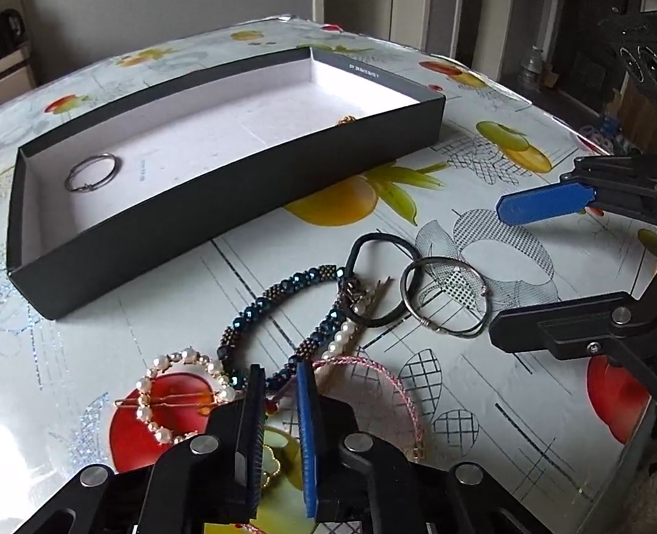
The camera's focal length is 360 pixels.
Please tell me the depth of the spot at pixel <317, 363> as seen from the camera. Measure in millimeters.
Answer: 137
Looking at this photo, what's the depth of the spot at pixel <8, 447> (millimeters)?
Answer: 96
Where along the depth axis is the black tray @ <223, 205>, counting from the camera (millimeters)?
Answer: 175
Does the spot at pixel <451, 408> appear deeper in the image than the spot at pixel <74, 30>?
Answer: no
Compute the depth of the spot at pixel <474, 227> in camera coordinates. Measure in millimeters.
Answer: 204
